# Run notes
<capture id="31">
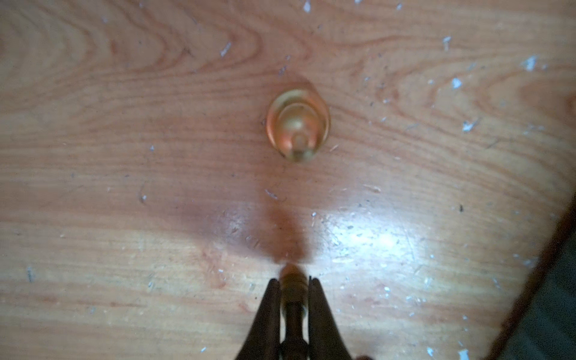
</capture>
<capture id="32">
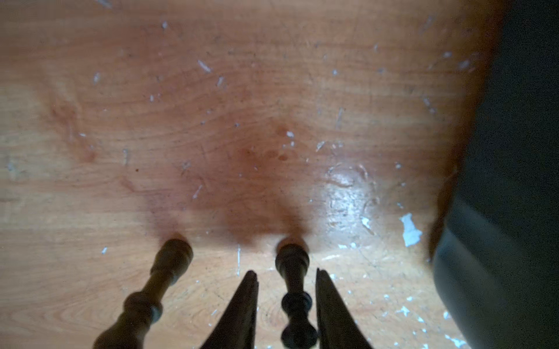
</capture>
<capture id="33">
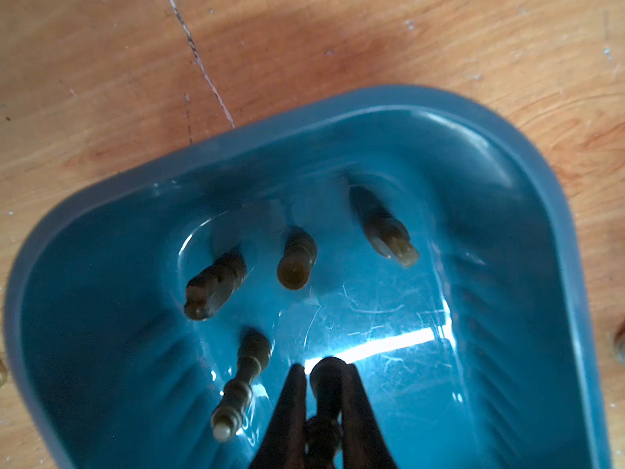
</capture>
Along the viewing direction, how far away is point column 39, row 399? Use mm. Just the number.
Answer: 84
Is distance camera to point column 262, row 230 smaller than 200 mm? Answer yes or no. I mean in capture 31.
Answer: Yes.
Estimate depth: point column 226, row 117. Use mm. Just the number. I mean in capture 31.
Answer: 84
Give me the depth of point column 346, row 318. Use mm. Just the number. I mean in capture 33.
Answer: 141
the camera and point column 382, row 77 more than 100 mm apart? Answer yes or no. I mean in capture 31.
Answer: No.
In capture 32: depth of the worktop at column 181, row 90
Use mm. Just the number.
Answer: 78
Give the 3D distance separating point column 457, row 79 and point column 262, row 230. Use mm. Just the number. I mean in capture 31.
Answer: 102
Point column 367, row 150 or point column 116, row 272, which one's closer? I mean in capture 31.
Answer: point column 367, row 150
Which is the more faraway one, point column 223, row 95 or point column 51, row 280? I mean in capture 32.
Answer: point column 51, row 280
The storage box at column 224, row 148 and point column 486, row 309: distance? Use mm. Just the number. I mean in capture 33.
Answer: 120
